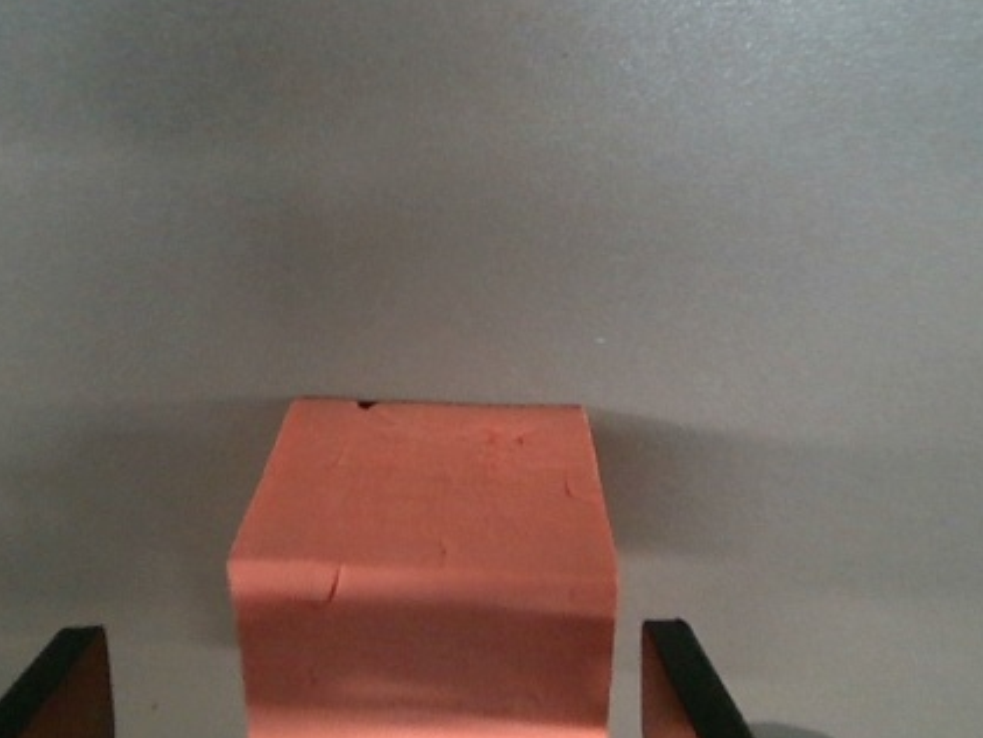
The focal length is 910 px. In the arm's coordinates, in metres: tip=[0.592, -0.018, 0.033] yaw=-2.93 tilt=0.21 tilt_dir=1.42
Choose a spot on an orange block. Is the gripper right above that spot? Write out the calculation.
Orange block: at (423, 638)
Going straight down, the gripper lands at: (378, 643)
Gap right in the image ≈ 0.009 m
Gap up in the image ≈ 0.010 m
Image right, in the arm's axes = (cos(yaw), sin(yaw)) = (cos(-2.93), sin(-2.93)) = (-0.978, -0.210)
Image up, in the arm's axes = (-sin(yaw), cos(yaw)) = (0.210, -0.978)
Move = gap right · image right + gap up · image up = 0.009 · (-0.978, -0.210) + 0.010 · (0.210, -0.978) = (-0.007, -0.012) m
Target = tip + move = (0.592, -0.018) + (-0.007, -0.012) = (0.585, -0.030) m
Distance to move = √((-0.007)² + (-0.012)²) = 0.014 m
Lined up (within 0.02 m)? 0.014 < 0.02, so yes
